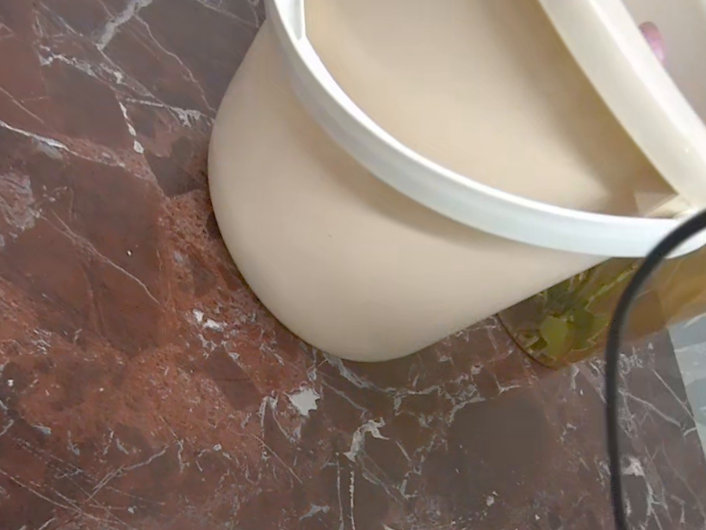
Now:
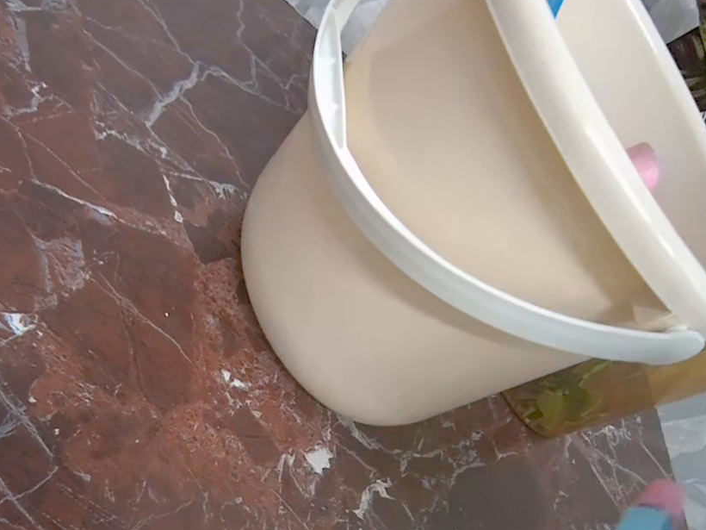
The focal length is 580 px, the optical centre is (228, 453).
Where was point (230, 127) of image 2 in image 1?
[193, 49]
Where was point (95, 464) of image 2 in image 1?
[56, 416]
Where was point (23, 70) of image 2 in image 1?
out of view
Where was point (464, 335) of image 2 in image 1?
[449, 248]
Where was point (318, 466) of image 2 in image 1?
[303, 408]
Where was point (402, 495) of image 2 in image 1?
[397, 434]
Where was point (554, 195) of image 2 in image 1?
[540, 65]
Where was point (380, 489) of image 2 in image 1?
[372, 430]
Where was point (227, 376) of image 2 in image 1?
[200, 316]
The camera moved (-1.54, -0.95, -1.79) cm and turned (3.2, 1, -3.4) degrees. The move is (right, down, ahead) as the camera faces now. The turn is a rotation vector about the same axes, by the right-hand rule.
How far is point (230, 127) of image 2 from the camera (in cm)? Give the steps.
Match in image 1: (193, 49)
Lens distortion: small, but non-square pixels can throw off triangulation
Depth ≈ 37.2 cm
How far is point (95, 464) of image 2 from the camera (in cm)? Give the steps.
Match in image 1: (56, 416)
Lens distortion: small
Without the rotation = (56, 416) rotated by (-3.2, -1, 3.4) degrees = (47, 438)
Shift in x = 47 − 95 = -48 px
Pixels from centre = 47 − 228 = -181 px
Depth = (focal length × move right − pixels from centre × move ahead) / shift = (580 × (-1.54) − (-181) × (-1.79)) / (-48) = (-893.2 − 323.99) / (-48) = -1217.19 / (-48) = 25.4 cm
